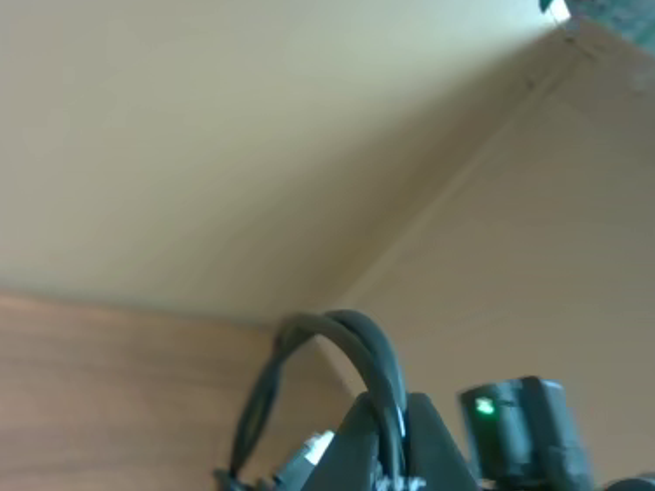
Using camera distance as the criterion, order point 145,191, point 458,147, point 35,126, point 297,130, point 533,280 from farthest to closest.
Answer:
point 458,147, point 533,280, point 297,130, point 145,191, point 35,126

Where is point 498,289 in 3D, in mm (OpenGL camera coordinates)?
(293, -75, -942)

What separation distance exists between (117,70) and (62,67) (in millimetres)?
50

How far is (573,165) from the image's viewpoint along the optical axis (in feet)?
2.96

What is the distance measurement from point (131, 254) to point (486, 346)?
56.7 cm

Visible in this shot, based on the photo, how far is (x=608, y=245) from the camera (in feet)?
2.77

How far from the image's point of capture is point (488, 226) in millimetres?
976

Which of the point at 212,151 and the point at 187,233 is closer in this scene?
the point at 212,151

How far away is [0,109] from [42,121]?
0.04 metres

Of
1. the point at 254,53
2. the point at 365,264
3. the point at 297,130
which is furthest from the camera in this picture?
the point at 365,264

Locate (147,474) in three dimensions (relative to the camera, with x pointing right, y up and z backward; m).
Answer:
(-0.185, -0.239, -0.628)

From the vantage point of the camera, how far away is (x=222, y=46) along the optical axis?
0.64 m

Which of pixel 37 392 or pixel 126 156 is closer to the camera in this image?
pixel 37 392

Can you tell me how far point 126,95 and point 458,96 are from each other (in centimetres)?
52.5

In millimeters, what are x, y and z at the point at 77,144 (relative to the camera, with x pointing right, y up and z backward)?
(-260, 108, -627)

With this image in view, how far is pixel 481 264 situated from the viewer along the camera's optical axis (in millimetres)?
969

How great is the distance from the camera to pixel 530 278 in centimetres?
91.1

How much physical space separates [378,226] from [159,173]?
0.44 m

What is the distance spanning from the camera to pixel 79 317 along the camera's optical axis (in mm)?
748

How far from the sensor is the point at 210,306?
0.93 m

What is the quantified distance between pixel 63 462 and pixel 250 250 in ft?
1.29

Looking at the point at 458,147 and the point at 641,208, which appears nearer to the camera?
the point at 641,208

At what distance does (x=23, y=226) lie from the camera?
0.66 m
